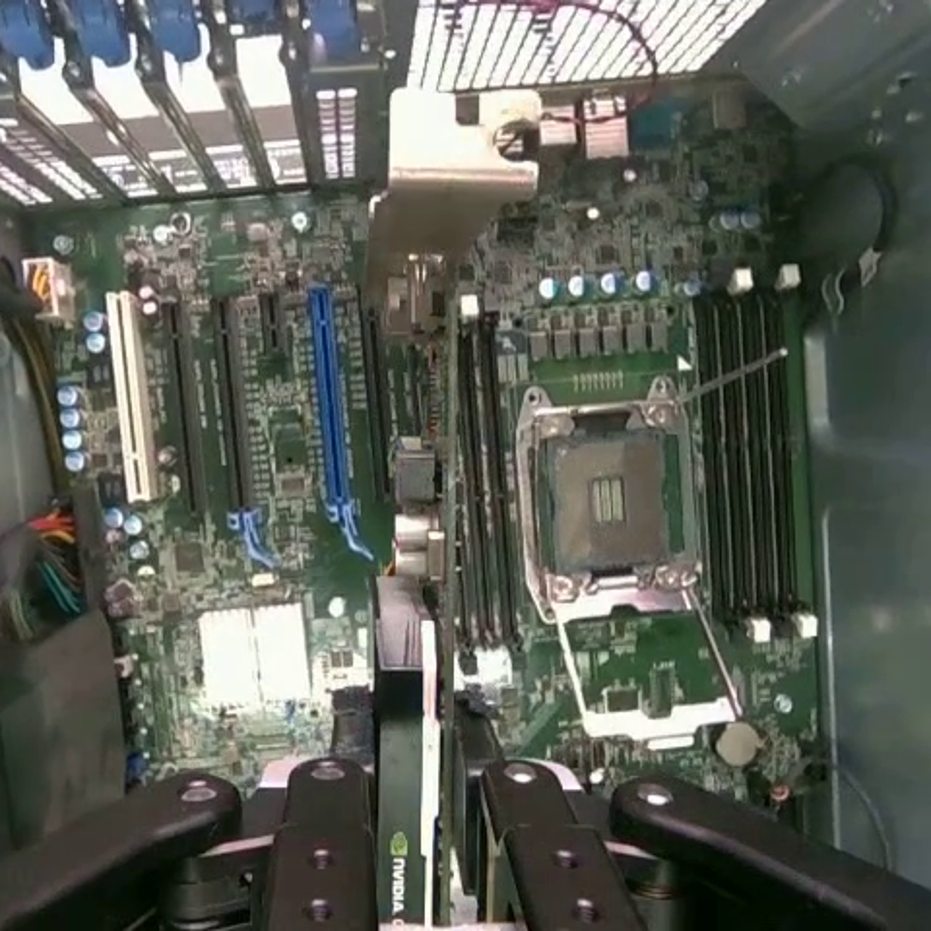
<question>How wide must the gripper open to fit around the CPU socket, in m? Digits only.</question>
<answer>0.077</answer>
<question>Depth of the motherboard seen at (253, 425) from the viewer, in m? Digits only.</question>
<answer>0.328</answer>
